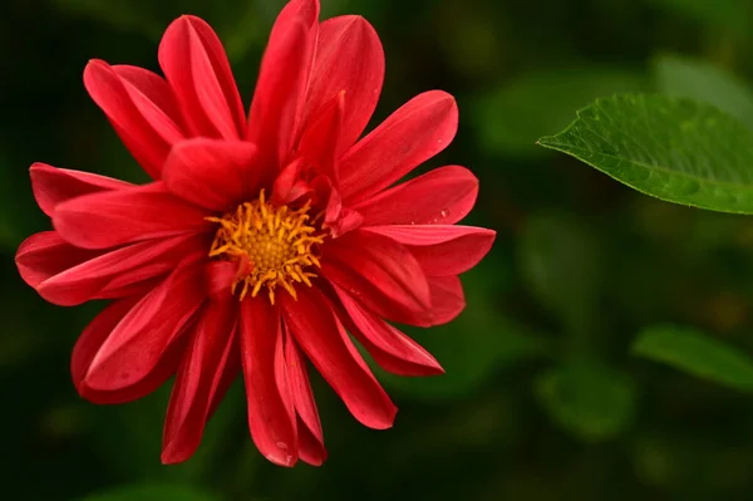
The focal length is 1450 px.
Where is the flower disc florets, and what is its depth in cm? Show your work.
Pixel: (269, 246)
Opposite edges: (215, 236), (315, 255)
Span in the image = √((315 − 215)² + (255 − 236)²) = 102 px
Physical span ≈ 1.8 cm
Distance = focal length × physical span ÷ span in the image = 1450 × 1.8 ÷ 102 = 25.6 cm
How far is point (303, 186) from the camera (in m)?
0.253
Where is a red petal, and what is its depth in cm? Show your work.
Pixel: (200, 381)
Opposite edges: (171, 462), (229, 298)
Span in the image = √((229 − 171)² + (462 − 298)²) = 174 px
Physical span ≈ 3.1 cm
Distance = focal length × physical span ÷ span in the image = 1450 × 3.1 ÷ 174 = 25.8 cm
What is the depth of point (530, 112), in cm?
36.8
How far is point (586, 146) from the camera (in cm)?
25.5
